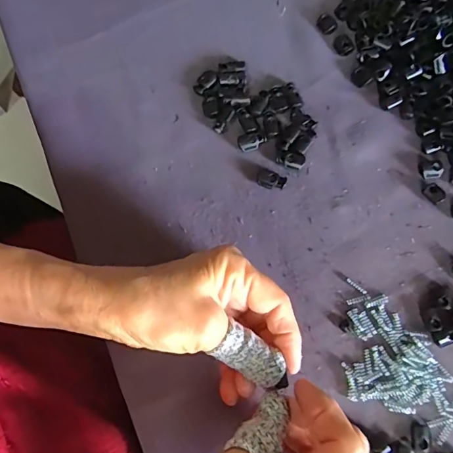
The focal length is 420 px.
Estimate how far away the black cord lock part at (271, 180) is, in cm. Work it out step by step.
Edge pixels: (257, 173), (284, 186)
True span ≈ 2.2 cm
Span in the image = √((284 − 257)² + (186 − 173)²) = 30 px
Distance = focal length × true span ÷ span in the image = 420 × 2.2 ÷ 30 = 30.8 cm
